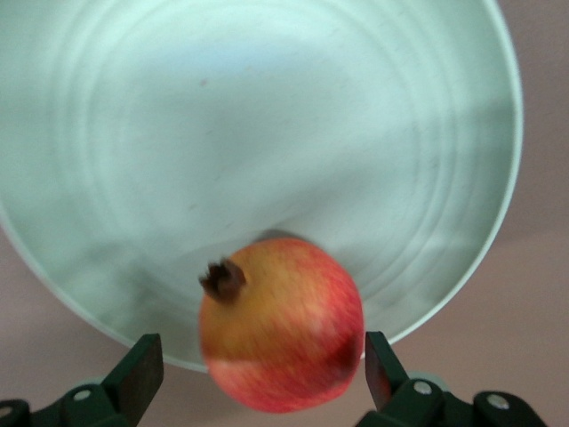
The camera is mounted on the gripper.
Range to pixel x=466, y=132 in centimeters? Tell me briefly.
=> About 15cm from the camera.
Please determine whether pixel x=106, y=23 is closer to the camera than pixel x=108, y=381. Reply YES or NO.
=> NO.
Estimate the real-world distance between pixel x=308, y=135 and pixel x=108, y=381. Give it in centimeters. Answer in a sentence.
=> It's about 12cm.
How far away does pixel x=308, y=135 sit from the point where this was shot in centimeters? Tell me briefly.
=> Estimated at 16cm.
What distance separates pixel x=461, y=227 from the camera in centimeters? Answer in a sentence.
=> It's roughly 16cm from the lens.
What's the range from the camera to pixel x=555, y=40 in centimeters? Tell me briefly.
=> Approximately 14cm.
